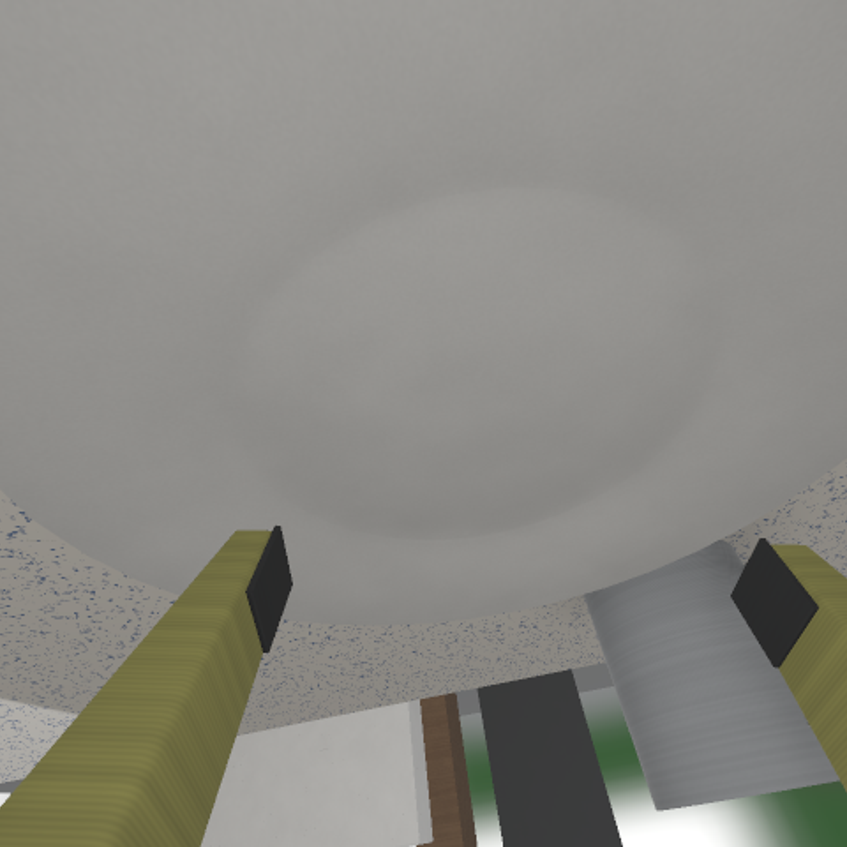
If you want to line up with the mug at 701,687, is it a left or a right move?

right

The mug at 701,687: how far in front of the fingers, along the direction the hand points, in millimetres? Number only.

38

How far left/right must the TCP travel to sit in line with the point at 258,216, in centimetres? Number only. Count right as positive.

-4.2

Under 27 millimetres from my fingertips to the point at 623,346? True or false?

false

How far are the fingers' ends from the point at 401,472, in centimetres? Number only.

5.5

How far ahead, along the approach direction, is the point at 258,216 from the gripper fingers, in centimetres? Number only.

1.7

